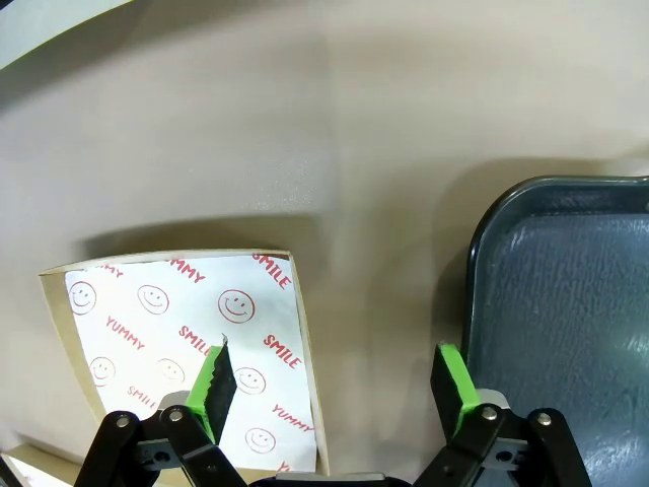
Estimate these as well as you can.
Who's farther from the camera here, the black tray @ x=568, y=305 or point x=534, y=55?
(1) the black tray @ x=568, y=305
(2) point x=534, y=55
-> (1)
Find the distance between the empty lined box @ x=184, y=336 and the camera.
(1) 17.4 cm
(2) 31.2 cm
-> (1)
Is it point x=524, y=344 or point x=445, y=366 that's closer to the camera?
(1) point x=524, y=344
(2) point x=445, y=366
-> (2)
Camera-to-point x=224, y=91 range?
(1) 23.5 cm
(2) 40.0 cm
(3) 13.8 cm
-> (3)
